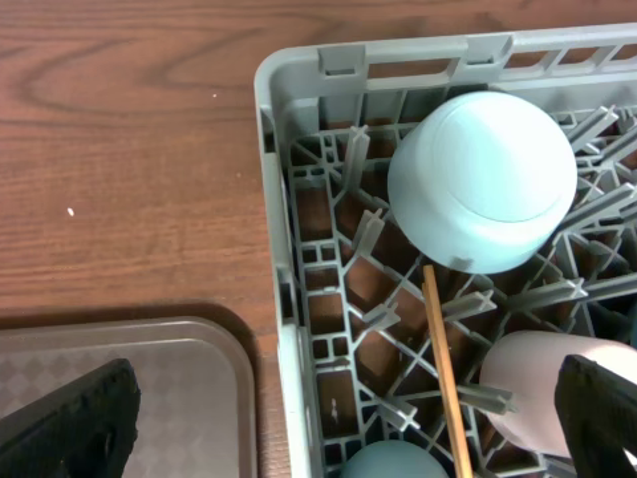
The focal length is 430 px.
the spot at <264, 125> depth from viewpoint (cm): 25.1
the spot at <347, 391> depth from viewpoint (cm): 29.5
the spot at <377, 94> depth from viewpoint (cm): 30.7
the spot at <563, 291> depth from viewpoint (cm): 24.3
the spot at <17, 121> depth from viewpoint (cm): 35.7
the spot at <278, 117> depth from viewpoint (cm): 28.0
